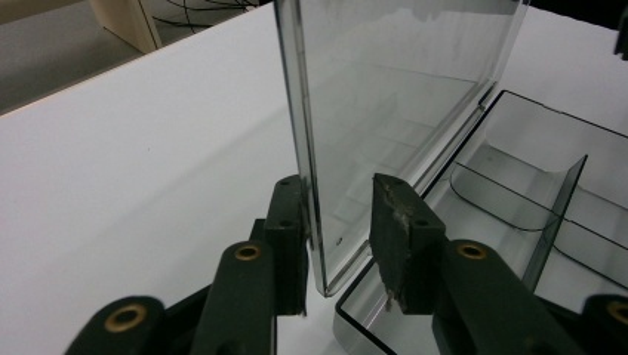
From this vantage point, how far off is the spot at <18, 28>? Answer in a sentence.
From the viewpoint of this photo, the spot at <18, 28> is 120.2 centimeters away.
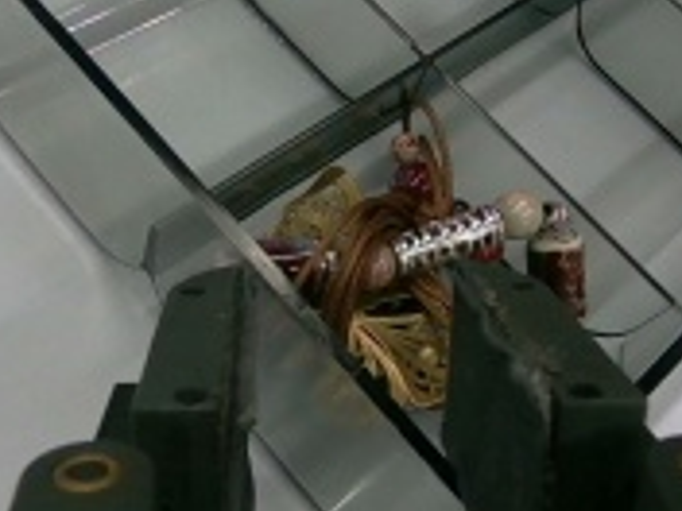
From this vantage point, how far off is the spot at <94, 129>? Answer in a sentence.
From the viewpoint of this photo, the spot at <94, 129> is 11.5 centimeters away.
